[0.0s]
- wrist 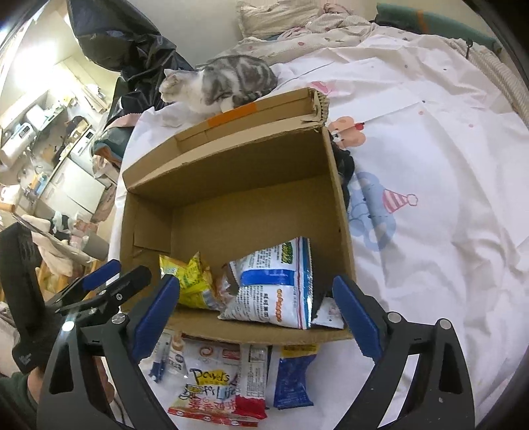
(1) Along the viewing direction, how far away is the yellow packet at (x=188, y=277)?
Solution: Roughly 24.0 centimetres from the viewpoint.
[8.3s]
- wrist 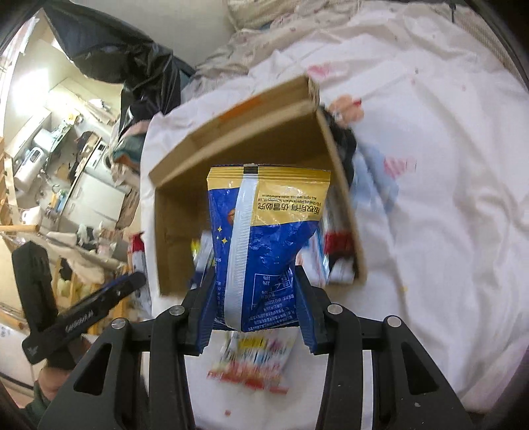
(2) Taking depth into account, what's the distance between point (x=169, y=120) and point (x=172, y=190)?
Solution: My estimate is 41.4 centimetres.
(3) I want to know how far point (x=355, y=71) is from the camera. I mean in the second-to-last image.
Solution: Around 39.0 centimetres.
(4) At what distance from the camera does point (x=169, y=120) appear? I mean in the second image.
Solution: The camera is 59.9 centimetres from point (x=169, y=120).
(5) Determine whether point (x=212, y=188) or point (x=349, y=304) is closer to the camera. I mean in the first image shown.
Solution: Closer: point (x=349, y=304)
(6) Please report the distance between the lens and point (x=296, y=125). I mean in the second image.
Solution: 22.0 centimetres from the camera.
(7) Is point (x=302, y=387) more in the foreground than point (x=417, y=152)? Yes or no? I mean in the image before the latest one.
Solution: yes
